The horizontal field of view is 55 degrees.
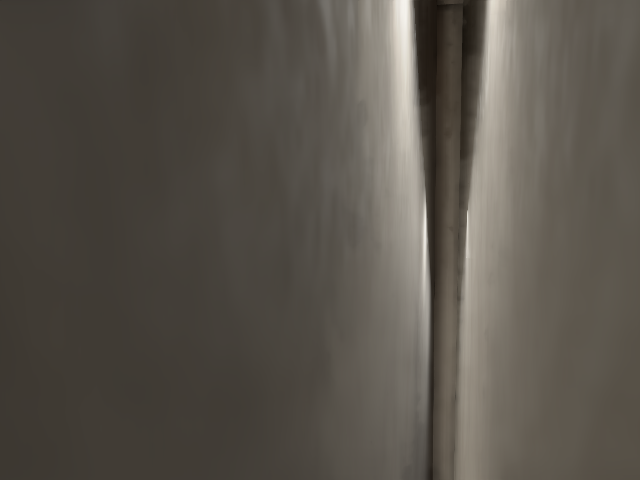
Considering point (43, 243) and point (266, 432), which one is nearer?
point (43, 243)

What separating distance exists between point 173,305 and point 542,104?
1.076 feet

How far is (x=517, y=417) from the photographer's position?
0.522 m

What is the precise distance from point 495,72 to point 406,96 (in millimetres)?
205

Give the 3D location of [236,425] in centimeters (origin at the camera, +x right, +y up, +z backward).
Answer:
(-2.8, -6.3, -20.8)

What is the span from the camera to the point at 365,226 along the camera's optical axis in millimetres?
528

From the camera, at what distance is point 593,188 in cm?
26.1

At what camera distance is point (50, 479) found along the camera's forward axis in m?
0.110

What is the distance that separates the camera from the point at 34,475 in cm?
10.6

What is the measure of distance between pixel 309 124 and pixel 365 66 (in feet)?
0.740

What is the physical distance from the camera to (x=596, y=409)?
250 mm

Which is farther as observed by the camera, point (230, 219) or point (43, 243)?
point (230, 219)

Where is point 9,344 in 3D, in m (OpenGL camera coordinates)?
(-0.050, -0.017, -0.099)

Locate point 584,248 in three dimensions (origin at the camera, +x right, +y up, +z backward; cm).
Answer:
(11.9, -0.4, -27.6)

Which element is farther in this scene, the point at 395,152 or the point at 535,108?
the point at 395,152

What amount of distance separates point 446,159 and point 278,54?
3183 millimetres

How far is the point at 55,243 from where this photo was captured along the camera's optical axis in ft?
0.363

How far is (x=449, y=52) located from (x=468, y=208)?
1.639 metres

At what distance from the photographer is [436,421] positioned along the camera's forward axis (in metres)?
3.734

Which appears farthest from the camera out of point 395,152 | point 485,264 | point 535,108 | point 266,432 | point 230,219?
point 485,264

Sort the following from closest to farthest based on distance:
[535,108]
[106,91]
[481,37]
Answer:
[106,91], [535,108], [481,37]

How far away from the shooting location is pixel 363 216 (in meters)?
0.515

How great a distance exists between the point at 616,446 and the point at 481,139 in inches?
39.24
